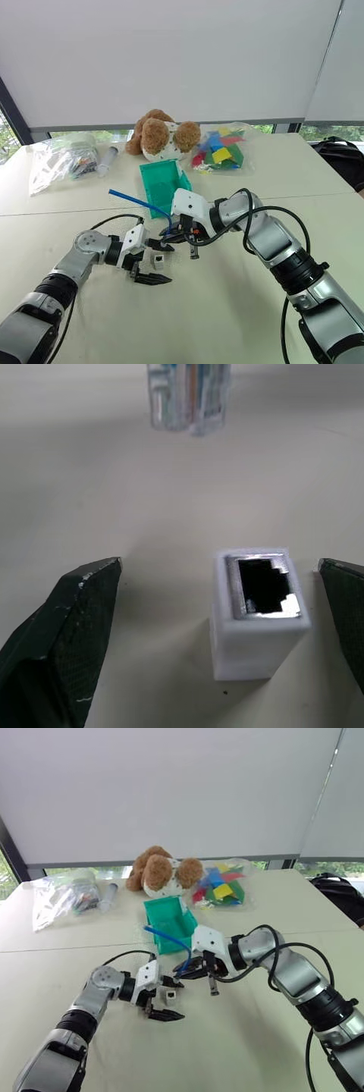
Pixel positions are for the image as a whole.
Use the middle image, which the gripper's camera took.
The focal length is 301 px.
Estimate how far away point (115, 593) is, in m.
0.094
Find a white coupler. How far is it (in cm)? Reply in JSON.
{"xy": [259, 618], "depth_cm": 6.9}
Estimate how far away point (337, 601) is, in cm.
9.0
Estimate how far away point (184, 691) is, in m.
0.082
